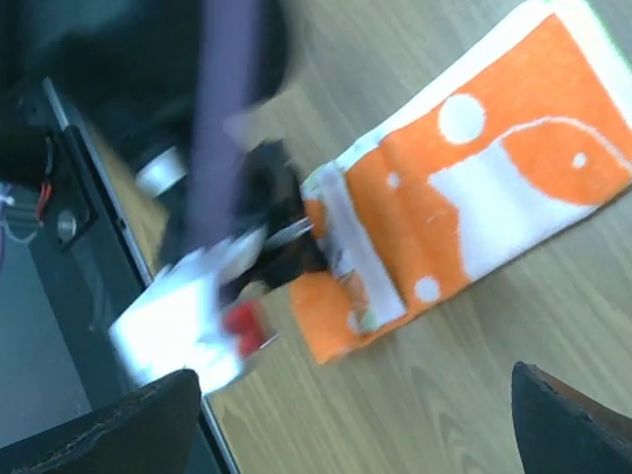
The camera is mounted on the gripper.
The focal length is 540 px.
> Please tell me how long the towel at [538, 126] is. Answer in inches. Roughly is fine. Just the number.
10
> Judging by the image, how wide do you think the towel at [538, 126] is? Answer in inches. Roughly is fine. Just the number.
5
